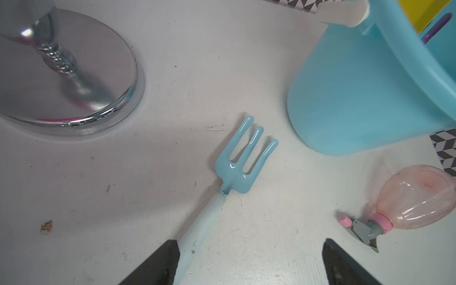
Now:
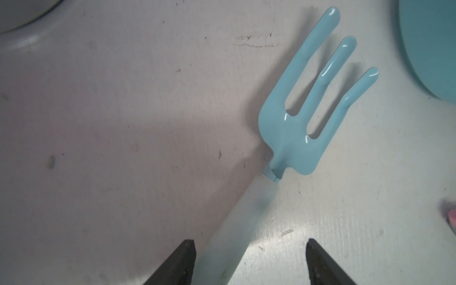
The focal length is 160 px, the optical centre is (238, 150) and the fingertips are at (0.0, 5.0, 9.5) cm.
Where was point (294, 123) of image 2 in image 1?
[235, 166]
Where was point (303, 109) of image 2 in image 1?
[240, 160]
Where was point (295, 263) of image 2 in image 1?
[241, 250]
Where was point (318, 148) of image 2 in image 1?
[251, 179]
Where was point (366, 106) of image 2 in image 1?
[278, 157]
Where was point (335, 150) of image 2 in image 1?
[261, 180]
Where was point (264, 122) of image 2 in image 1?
[218, 166]
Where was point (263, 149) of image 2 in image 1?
[219, 181]
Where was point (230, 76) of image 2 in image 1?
[202, 144]
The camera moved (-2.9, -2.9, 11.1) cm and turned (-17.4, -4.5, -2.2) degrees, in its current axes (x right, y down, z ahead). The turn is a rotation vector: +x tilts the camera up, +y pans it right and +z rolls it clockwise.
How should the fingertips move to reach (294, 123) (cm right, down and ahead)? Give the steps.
Match in image 1: (235, 166)
Lens distortion: small
With the camera's turn undone = (235, 166) rotated by (17.4, 4.5, 2.2) degrees = (248, 117)
Disparity in x = 248 - 294 = -46 px
Pixels from centre = 248 - 238 = 10 px
Depth = (focal length * move right - pixels from centre * move ahead) / disparity = (160 * (-2.9) - 10 * 11.1) / (-46) = (-464 - 111) / (-46) = -575 / (-46) = 12.5 cm
Right of the camera = (x - centre x) * depth / focal length = (294 - 238) * 12.5 / 160 = 4.4 cm
Down from the camera = (y - centre y) * depth / focal length = (123 - 150) * 12.5 / 160 = -2.1 cm
Offset = (right, down, depth) - fingertips = (4.4, -2.1, 12.5) - (0.0, 5.0, 9.5) = (4.4, -7.1, 3.0) cm
Would the fingertips close on that exact spot? no
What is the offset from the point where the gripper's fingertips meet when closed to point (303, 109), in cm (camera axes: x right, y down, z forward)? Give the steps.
Match in image 1: (240, 160)
Lens distortion: small
With the camera's turn undone = (240, 160) rotated by (17.4, 4.5, 2.2) degrees = (253, 111)
Disparity in x = 253 - 303 = -50 px
Pixels from centre = 253 - 238 = 15 px
Depth = (focal length * move right - pixels from centre * move ahead) / disparity = (160 * (-2.9) - 15 * 11.1) / (-50) = (-464 - 166.5) / (-50) = -630.5 / (-50) = 12.6 cm
Right of the camera ≈ 5.1 cm
Down from the camera ≈ -3.0 cm
Offset = (right, down, depth) - fingertips = (5.1, -3.0, 12.6) - (0.0, 5.0, 9.5) = (5.1, -8.0, 3.1) cm
Would the fingertips close on that exact spot? no
